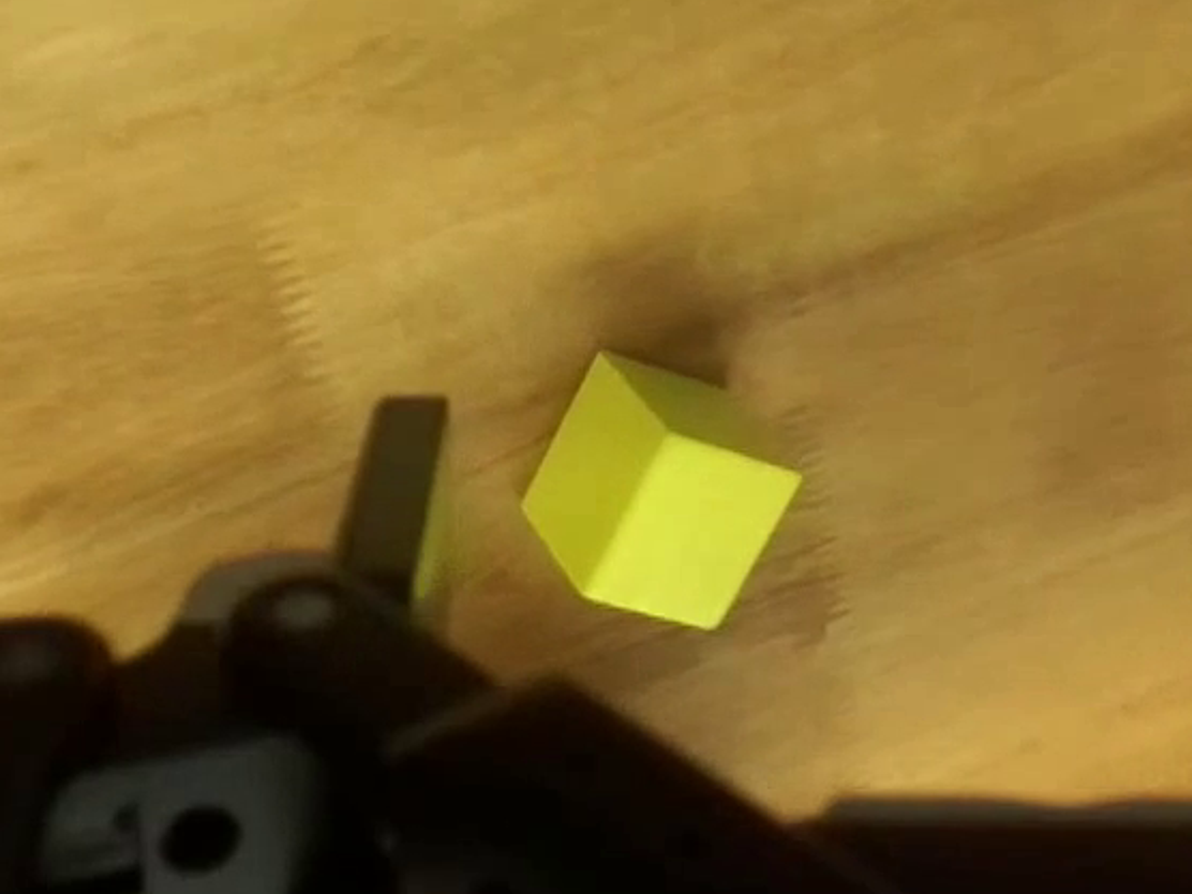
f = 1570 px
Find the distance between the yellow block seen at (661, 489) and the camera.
around 10.2in

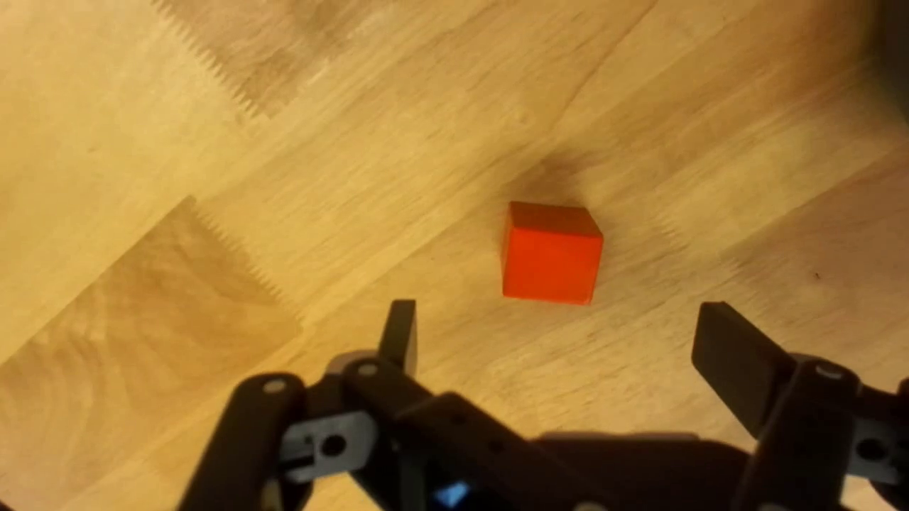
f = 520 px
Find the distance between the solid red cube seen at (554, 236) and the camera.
around 7.3in

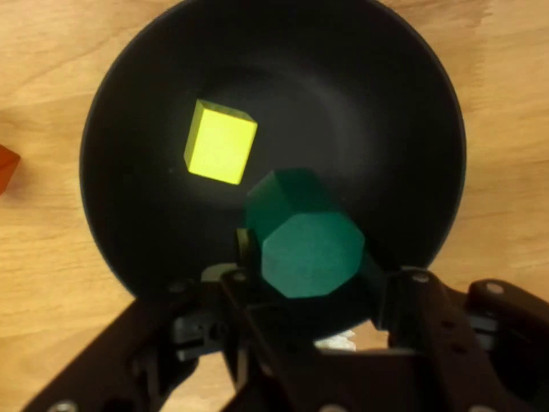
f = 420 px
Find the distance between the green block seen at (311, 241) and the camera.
around 5.7in

